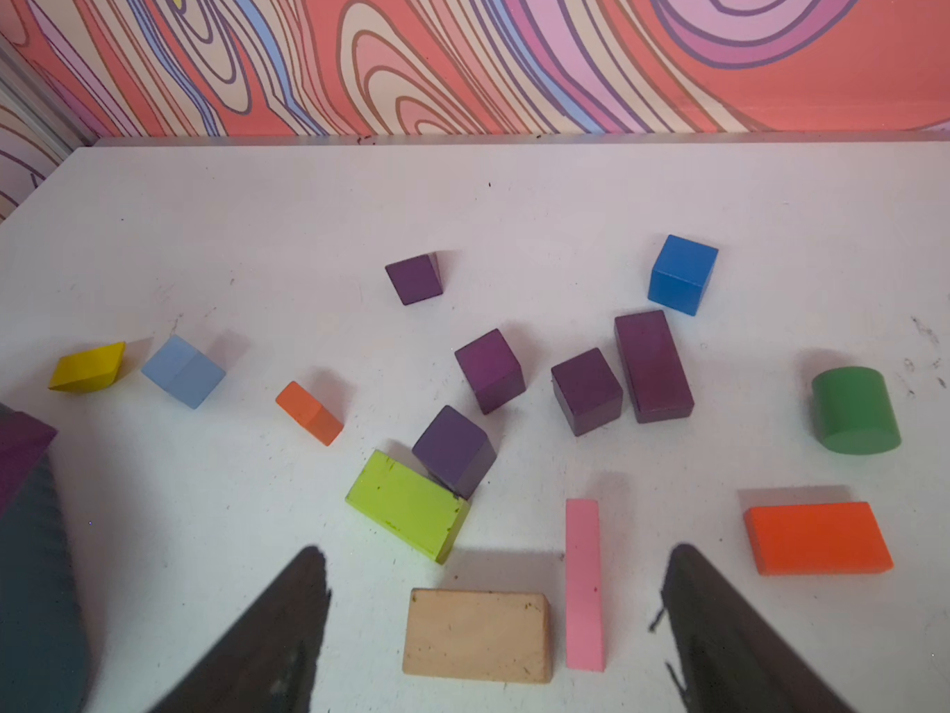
The plain wooden block @ (x=477, y=634), left or right of the fingertips, and how much?
8 mm left
What's the planar correction from the current tool axis to the pink slab?
38 mm right, 102 mm down
For the next grasp on the lime block @ (x=406, y=504), shift left or shift right?
Left
What is the up/down distance the TCP must travel in the tool frame to align with the plain wooden block @ (x=477, y=634)?
116 mm down
